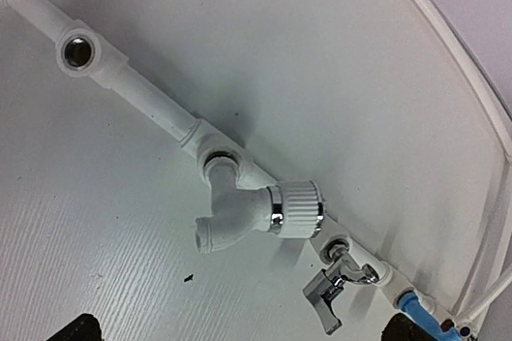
Operator: Trimming the picture strip by strip from its bottom, does the chrome faucet survive longer than the ribbed knob?
1. no 2. yes
Robot: 1.
Operator: Suppose the wrist-camera picture is spun 180 degrees. Of the ribbed knob or the chrome faucet, which ends up closer to the image's bottom?
1. the ribbed knob 2. the chrome faucet
Robot: 1.
